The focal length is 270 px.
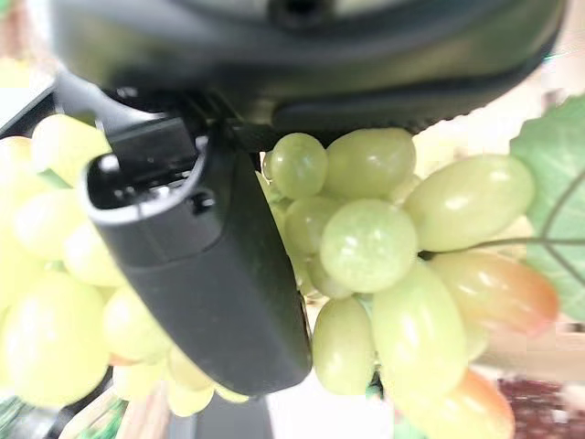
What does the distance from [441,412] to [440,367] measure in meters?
0.018

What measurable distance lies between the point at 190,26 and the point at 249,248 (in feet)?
0.135

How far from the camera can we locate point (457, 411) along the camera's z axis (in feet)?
0.244

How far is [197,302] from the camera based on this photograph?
0.063 meters

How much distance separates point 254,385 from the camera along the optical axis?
8.8 cm

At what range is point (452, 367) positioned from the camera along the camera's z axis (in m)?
0.070

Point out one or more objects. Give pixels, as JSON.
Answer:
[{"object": "green grapes", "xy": [384, 266]}]

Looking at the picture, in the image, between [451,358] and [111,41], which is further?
[451,358]

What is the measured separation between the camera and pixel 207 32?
4.0 cm

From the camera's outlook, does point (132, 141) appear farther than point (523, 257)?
No

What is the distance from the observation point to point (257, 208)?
2.68 inches

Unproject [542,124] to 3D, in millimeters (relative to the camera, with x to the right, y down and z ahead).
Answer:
(59, -24, 64)

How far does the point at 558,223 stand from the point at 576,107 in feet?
0.086

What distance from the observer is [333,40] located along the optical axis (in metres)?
0.041

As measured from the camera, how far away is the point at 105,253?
0.248 ft

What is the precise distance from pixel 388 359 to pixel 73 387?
0.294ft

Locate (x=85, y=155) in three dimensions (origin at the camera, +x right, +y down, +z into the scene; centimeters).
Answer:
(-6.1, -2.1, 8.2)
